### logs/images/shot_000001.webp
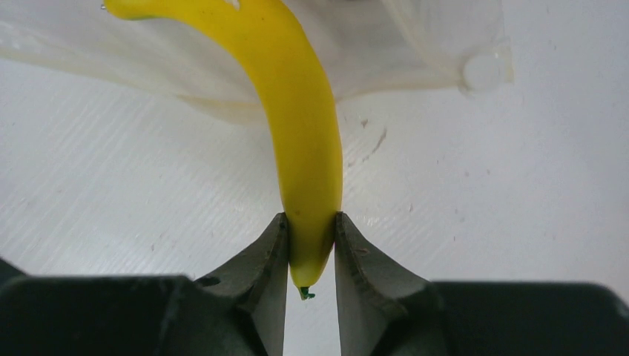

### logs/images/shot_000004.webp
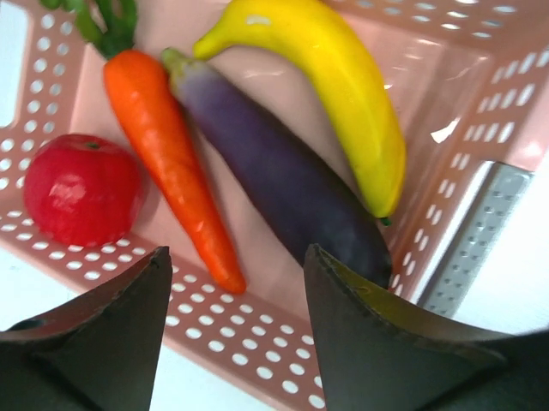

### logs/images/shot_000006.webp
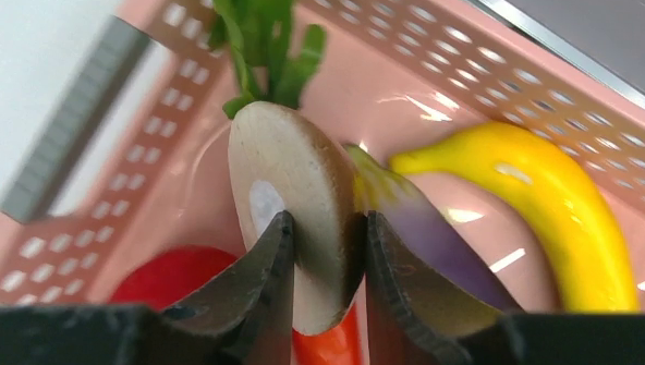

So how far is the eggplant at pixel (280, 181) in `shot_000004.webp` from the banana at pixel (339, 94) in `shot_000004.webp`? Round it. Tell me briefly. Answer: I get 5 centimeters.
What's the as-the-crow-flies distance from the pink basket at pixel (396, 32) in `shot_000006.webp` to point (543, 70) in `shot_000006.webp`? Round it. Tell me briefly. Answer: It's about 7 centimeters.
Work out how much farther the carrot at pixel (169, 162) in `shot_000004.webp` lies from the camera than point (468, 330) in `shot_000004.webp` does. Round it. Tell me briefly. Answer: Just about 15 centimeters.
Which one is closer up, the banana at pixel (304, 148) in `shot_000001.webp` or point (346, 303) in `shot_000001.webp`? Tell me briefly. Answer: Point (346, 303) in `shot_000001.webp` sits closer.
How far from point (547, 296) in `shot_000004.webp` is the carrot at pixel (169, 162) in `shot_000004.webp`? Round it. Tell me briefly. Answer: Roughly 23 centimeters.
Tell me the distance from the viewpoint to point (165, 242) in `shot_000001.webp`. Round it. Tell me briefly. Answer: 22 centimeters.
